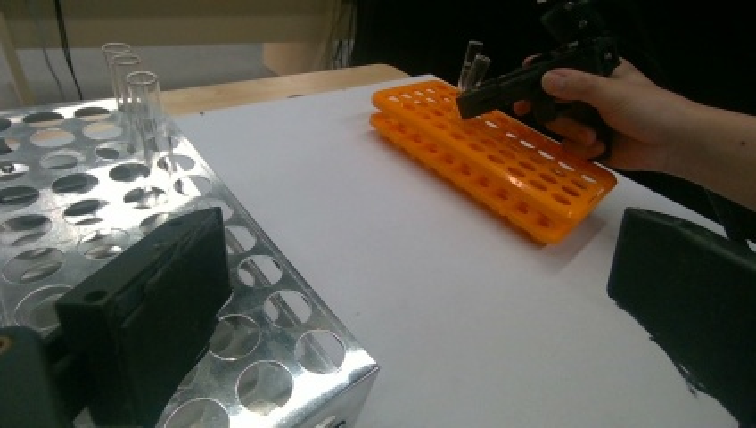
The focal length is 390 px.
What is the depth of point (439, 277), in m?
0.30
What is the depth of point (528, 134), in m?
0.42
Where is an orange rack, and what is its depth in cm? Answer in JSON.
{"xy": [539, 186], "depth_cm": 34.5}
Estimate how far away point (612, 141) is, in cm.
36.7
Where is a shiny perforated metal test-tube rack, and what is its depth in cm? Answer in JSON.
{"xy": [284, 373], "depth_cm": 13.8}
